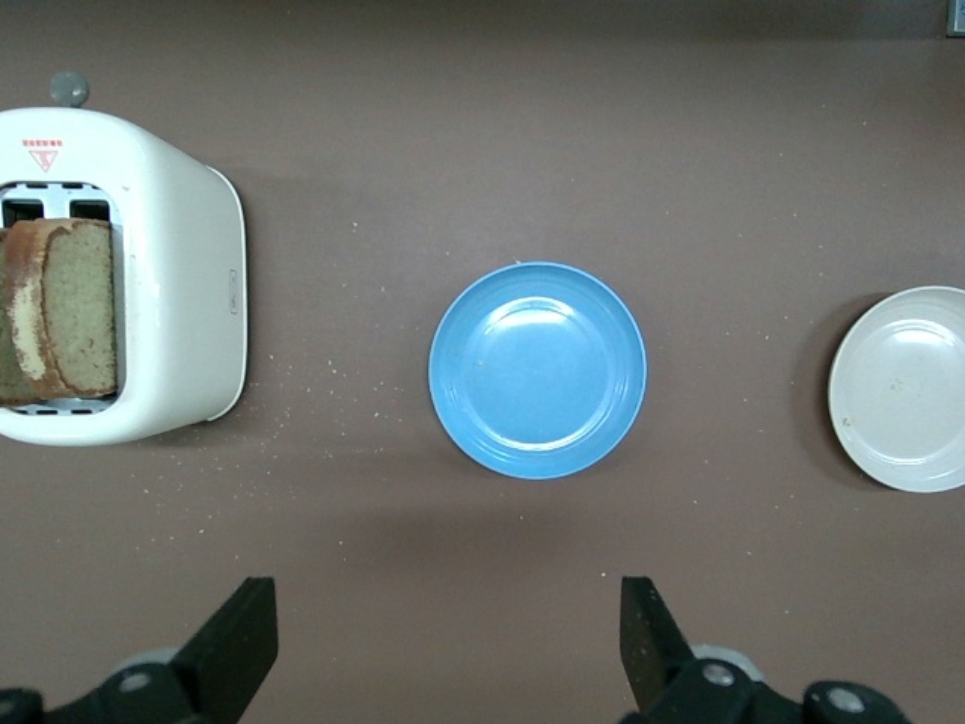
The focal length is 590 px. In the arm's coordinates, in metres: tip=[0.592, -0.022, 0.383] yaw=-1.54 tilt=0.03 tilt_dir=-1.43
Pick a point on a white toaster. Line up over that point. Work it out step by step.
White toaster: at (172, 303)
Going straight down, the gripper lands at: (463, 401)
Gap right in the picture ≈ -0.194 m
Gap up in the picture ≈ 0.090 m
Picture right, in the arm's axes = (cos(yaw), sin(yaw)) = (cos(-1.54), sin(-1.54)) = (0.031, -1.000)
Picture up, in the arm's axes = (-sin(yaw), cos(yaw)) = (1.000, 0.031)
Move = gap right · picture right + gap up · picture up = -0.194 · (0.031, -1.000) + 0.090 · (1.000, 0.031) = (0.084, 0.197) m
Goal = tip + move = (0.592, -0.022) + (0.084, 0.197) = (0.676, 0.175) m
Length of the move = √(0.084² + 0.197²) = 0.214 m
Lined up already (within 0.02 m)? 0.214 ≥ 0.02, so no
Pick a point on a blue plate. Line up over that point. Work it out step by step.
Blue plate: at (536, 371)
Going straight down, the gripper lands at: (463, 401)
Gap right in the picture ≈ 0.069 m
Gap up in the picture ≈ 0.026 m
Picture right, in the arm's axes = (cos(yaw), sin(yaw)) = (cos(-1.54), sin(-1.54)) = (0.031, -1.000)
Picture up, in the arm's axes = (-sin(yaw), cos(yaw)) = (1.000, 0.031)
Move = gap right · picture right + gap up · picture up = 0.069 · (0.031, -1.000) + 0.026 · (1.000, 0.031) = (0.028, -0.068) m
Goal = tip + move = (0.592, -0.022) + (0.028, -0.068) = (0.620, -0.090) m
Length of the move = √(0.028² + (-0.068)²) = 0.074 m
Lined up already (within 0.02 m)? 0.074 ≥ 0.02, so no
